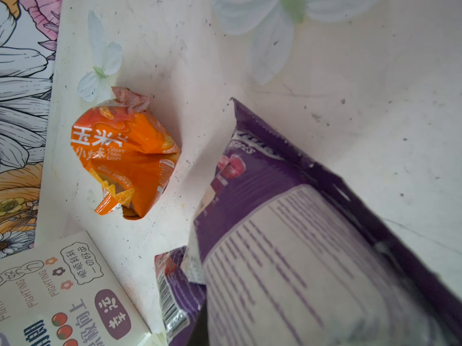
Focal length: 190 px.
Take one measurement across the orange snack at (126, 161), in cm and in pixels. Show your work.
Actual size ~ 8.8 cm
Endpoints: (94, 106), (152, 205)
Apparent size = sqrt((152 - 94)**2 + (205 - 106)**2) = 115 px
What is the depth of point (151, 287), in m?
0.280
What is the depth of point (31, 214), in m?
0.536
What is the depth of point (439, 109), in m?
0.102
